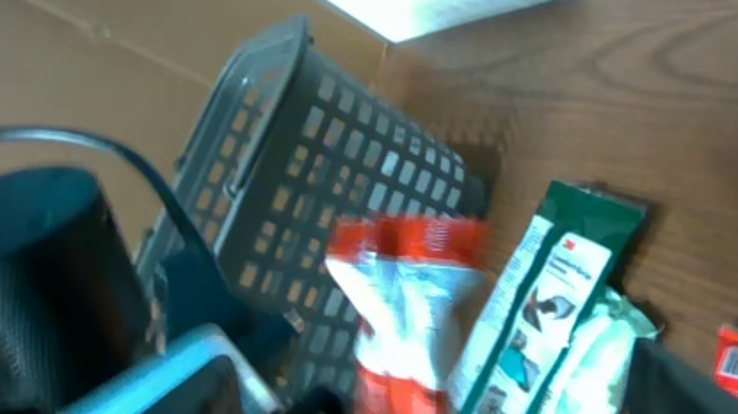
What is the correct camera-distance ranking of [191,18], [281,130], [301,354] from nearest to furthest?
[281,130], [301,354], [191,18]

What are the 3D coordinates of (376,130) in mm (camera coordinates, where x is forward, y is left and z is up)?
(550, -8, 73)

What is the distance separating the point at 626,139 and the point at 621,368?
21.4 centimetres

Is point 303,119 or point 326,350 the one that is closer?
point 303,119

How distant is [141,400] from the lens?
0.395 feet

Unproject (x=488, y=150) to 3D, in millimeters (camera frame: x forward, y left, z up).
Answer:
(681, -144, 68)

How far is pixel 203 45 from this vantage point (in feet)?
2.97

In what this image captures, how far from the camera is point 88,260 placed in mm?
189

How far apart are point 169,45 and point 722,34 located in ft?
2.43

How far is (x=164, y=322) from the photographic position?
0.14m

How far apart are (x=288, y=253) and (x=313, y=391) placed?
0.32m

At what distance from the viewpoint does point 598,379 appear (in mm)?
413

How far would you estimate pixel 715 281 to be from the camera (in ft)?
1.29

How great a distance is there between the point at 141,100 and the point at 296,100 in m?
0.48

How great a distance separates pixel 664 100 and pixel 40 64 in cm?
79.3

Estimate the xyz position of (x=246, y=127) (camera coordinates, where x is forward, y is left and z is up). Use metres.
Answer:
(0.746, 0.154, 0.102)

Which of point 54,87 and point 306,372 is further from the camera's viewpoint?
point 54,87

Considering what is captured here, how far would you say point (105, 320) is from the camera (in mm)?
197

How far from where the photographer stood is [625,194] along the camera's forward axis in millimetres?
488

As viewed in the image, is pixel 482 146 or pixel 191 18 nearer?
pixel 482 146

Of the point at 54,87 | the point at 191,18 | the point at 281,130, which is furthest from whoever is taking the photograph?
the point at 191,18

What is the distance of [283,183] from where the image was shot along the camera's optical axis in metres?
0.50

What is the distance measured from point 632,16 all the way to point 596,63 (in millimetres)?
57
